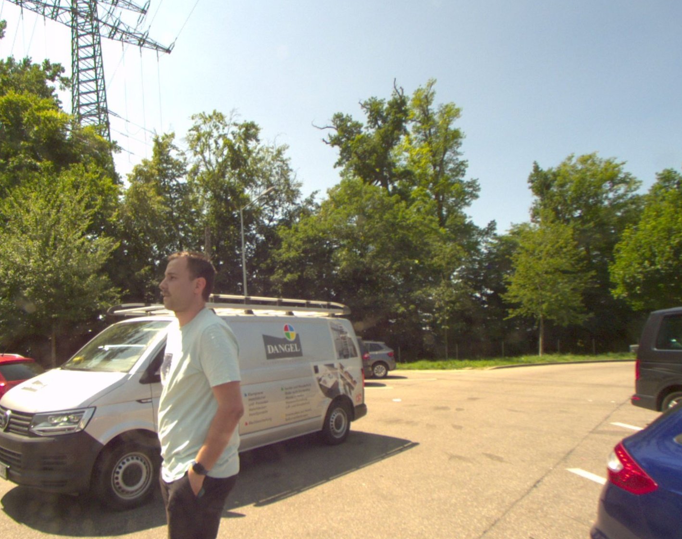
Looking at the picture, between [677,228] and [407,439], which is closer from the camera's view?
[407,439]

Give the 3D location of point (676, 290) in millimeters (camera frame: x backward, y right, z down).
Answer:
(-29542, 18211, 1568)

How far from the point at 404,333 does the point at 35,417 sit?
30.3 m

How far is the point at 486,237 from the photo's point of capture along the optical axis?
43.8 meters

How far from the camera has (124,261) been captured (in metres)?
24.3

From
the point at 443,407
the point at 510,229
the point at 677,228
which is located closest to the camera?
the point at 443,407

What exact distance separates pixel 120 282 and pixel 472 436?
20.8 m

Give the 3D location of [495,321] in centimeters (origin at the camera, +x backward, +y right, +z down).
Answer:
(-3808, 1169, 442)

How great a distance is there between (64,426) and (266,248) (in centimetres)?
2664

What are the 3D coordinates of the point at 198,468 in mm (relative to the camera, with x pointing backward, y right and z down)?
(-1483, -533, 738)

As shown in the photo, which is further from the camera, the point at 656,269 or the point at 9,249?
the point at 656,269

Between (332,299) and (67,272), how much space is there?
1840 cm

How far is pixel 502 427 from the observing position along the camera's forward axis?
27.8ft

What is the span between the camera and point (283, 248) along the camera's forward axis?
27521 millimetres

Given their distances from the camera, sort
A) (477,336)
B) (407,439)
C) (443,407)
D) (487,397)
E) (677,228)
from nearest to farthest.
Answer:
(407,439)
(443,407)
(487,397)
(677,228)
(477,336)

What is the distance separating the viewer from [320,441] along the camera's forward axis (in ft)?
19.5

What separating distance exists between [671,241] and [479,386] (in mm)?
20421

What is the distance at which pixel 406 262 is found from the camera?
28252 mm

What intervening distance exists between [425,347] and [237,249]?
16025 millimetres

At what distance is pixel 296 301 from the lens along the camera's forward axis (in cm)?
2646

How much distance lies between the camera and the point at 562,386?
15.3m

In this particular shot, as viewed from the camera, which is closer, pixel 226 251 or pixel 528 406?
pixel 528 406

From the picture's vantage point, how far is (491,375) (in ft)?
65.1
